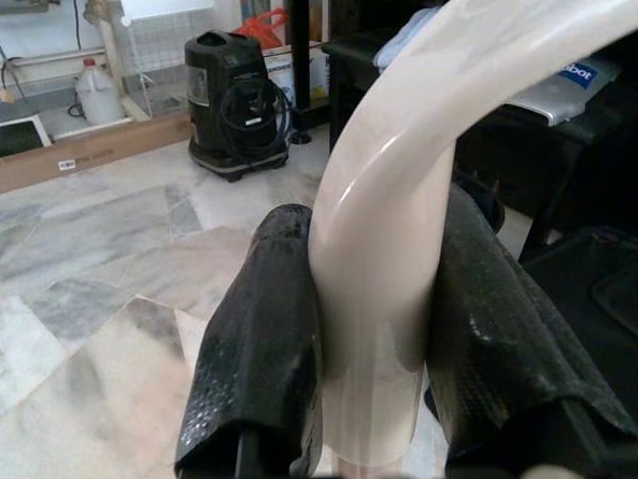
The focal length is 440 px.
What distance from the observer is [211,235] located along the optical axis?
3.841 feet

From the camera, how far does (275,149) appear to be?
4.492 feet

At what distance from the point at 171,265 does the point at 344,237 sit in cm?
108.6

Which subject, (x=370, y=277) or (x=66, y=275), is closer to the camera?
(x=370, y=277)

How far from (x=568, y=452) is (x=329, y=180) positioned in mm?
63

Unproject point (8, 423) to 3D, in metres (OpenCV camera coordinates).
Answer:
(-0.555, 0.328, 0.782)

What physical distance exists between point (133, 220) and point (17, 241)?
296mm

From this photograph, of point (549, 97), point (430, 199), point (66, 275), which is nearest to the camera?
point (430, 199)

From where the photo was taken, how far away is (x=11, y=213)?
4.095ft

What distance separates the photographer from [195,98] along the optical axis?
51.75 inches

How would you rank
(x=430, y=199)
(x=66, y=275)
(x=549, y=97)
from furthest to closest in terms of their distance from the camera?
(x=66, y=275) > (x=549, y=97) > (x=430, y=199)

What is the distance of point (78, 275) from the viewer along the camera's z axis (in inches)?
41.55

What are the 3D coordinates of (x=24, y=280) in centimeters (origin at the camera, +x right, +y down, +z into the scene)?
(-71.1, 9.8, 104.4)

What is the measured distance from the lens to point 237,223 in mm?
1211

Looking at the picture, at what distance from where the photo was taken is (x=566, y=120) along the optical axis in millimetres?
730

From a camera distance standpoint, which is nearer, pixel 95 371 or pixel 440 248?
pixel 440 248

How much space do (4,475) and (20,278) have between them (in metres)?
0.489

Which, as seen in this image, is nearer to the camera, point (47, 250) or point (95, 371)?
point (95, 371)

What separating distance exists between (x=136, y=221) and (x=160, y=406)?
1.941 feet

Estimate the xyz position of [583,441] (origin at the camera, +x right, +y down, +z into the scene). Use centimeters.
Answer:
(4.5, 3.4, 7.5)

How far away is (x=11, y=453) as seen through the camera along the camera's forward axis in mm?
743

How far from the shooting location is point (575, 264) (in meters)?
0.826

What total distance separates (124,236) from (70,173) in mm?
429
